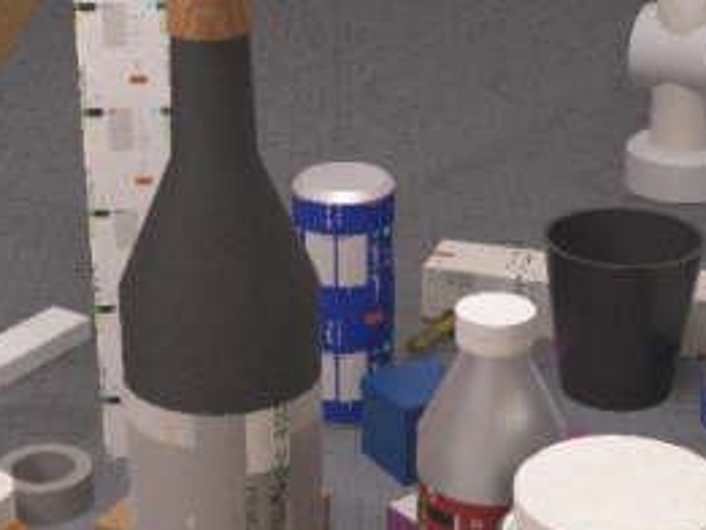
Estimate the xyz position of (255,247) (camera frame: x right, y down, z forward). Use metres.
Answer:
(-0.035, -0.006, 0.652)

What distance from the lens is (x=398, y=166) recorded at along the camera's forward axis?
134.1 centimetres

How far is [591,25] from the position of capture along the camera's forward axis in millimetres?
1681

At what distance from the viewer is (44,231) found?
122.9cm

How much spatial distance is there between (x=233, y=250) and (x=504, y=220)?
611mm

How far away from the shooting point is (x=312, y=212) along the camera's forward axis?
92.1 centimetres

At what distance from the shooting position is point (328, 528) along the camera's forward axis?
2.792ft

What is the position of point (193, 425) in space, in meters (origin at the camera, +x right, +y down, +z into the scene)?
(-0.058, 0.059, 0.665)

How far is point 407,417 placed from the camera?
89.7 cm

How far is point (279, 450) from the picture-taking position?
676 millimetres

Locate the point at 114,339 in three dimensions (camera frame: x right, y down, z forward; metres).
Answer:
(-0.119, 0.037, 0.912)

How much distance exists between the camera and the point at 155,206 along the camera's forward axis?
66.1cm

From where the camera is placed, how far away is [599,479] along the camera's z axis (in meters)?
0.656
